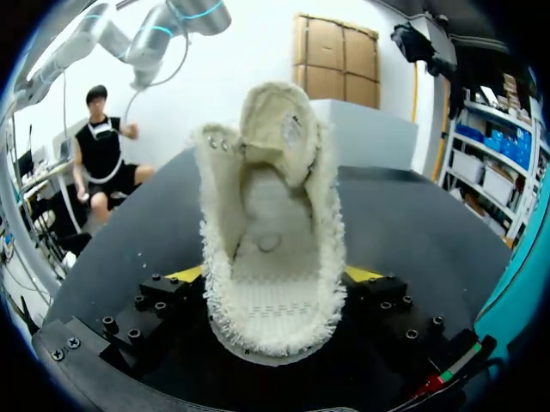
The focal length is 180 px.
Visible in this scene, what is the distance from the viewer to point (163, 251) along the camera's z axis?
0.449ft

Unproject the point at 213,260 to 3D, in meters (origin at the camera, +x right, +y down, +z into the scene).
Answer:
(-0.032, 0.029, 0.087)

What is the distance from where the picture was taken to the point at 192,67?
110.4 cm

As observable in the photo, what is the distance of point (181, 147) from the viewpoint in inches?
57.15

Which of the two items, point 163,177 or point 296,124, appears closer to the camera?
point 296,124

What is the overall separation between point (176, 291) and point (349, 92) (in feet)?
5.515

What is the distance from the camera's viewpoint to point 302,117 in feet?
0.404

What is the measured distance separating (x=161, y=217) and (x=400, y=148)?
20.51 inches

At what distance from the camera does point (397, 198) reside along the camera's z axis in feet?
0.827

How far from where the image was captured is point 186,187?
0.840 feet

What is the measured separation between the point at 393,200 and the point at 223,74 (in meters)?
1.542

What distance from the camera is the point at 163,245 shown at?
144 millimetres

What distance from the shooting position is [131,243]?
0.138 meters

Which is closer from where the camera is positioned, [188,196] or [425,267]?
[425,267]

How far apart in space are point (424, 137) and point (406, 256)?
2244 millimetres

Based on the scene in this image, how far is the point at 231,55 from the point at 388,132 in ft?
4.719

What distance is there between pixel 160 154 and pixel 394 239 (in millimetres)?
1852

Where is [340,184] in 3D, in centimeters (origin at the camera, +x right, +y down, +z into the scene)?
(10.8, -3.1, 28.7)

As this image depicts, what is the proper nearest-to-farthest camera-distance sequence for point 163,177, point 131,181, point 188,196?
1. point 188,196
2. point 163,177
3. point 131,181

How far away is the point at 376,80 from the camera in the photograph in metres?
1.203

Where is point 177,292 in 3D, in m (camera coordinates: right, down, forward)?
(-0.043, 0.039, 0.065)

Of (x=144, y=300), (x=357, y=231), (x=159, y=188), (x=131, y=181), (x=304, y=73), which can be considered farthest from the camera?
(x=304, y=73)

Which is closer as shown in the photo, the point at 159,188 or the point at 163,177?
the point at 159,188
